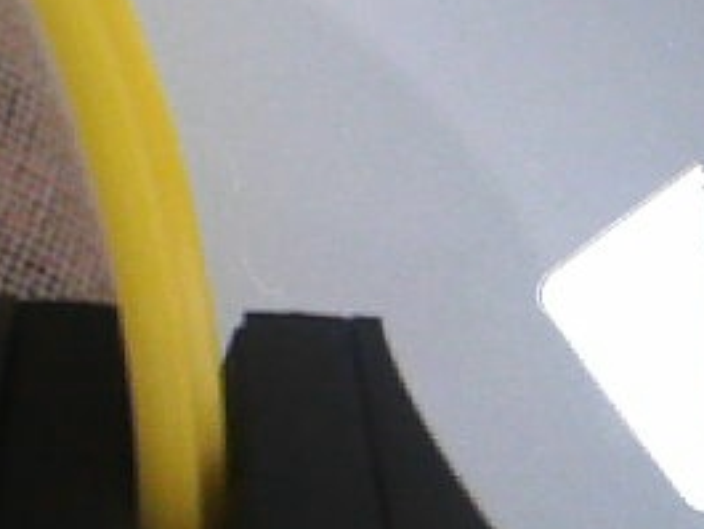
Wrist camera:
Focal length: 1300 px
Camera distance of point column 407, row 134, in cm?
Its depth is about 22.3 centimeters.
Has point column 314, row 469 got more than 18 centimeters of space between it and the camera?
no
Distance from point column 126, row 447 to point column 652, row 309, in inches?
My estimate is 6.0 inches.
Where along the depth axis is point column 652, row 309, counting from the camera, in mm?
Maybe 231 millimeters.
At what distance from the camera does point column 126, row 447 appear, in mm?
About 96 millimeters.
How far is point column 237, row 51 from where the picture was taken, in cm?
Estimated at 21.8 centimeters.
